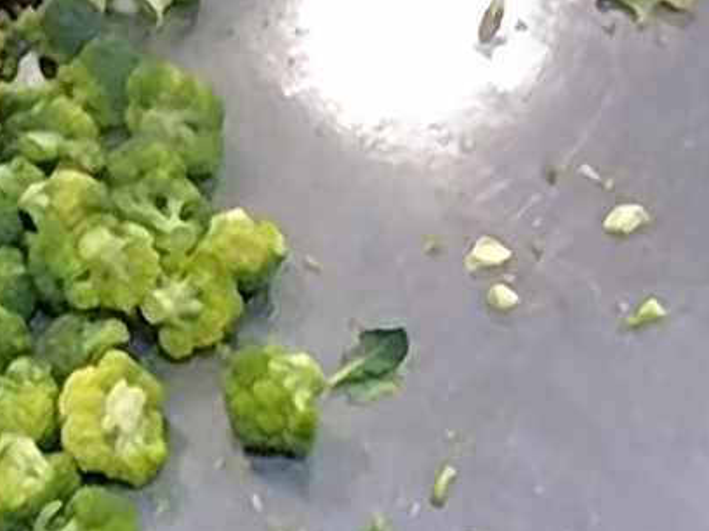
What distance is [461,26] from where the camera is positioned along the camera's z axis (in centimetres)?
79.5

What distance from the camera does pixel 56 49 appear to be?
0.71 metres

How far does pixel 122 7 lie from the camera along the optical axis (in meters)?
0.78

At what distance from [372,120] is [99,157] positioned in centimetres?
16.5

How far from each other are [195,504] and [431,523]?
0.10m

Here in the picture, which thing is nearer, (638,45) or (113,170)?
(113,170)

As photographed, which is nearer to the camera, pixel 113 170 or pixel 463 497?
pixel 463 497

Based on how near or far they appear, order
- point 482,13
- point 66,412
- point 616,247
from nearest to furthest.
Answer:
point 66,412, point 616,247, point 482,13

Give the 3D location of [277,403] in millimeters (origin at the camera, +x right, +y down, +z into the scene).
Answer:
(-34, 61, 562)

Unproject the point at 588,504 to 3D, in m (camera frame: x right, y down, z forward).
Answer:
(0.105, 0.108, 0.581)

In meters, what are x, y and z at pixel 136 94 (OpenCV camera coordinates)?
(-0.119, -0.093, 0.684)

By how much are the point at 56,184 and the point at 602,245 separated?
0.29m

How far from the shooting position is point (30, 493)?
0.52m

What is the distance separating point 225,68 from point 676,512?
0.36 m

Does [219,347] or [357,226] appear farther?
[357,226]

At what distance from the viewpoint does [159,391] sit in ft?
1.89

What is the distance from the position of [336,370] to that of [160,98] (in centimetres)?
17.8

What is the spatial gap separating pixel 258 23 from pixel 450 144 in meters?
0.15

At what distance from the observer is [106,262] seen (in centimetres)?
58.6

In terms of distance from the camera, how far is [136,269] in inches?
23.27

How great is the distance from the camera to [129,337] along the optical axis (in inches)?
23.67

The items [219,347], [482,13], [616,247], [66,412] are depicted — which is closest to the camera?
[66,412]

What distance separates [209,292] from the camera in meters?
0.59
